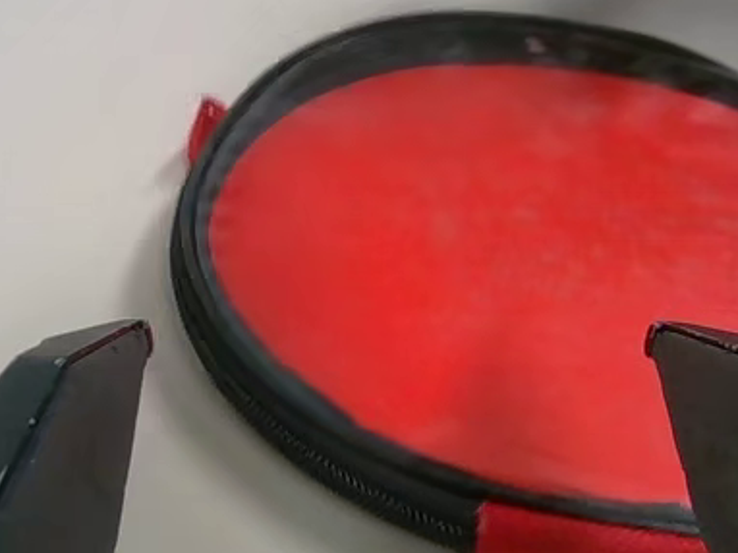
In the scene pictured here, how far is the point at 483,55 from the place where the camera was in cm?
22.4

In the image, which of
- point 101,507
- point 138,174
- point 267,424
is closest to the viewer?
point 101,507

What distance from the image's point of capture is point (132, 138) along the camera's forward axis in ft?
0.690

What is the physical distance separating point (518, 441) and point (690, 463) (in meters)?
0.048

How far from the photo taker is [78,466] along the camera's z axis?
7.3 cm

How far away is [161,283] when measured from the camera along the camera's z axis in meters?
0.177

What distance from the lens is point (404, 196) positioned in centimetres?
18.6

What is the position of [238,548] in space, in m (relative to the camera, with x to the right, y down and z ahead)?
(-0.023, 0.048, 0.134)

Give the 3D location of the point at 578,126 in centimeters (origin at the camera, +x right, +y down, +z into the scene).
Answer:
(5.7, -4.1, 21.0)

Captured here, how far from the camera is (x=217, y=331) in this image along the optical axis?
0.151m

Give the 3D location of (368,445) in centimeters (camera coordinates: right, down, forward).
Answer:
(0.0, 3.0, 13.4)

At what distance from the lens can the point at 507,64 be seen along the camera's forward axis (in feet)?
0.733

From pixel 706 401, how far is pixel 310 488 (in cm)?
7.8

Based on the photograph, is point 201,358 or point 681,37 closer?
point 201,358

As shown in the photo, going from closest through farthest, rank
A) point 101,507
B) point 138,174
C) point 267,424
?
point 101,507, point 267,424, point 138,174

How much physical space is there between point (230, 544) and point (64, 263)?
3.22 inches

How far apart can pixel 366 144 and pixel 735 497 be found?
134 millimetres

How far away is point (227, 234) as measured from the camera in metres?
0.167

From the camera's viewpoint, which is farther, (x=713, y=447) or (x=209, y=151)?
(x=209, y=151)

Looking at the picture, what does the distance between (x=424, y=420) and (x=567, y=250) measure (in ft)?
0.207

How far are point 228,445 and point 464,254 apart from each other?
0.069m

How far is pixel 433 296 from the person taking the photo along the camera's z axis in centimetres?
16.6

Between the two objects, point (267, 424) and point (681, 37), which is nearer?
point (267, 424)
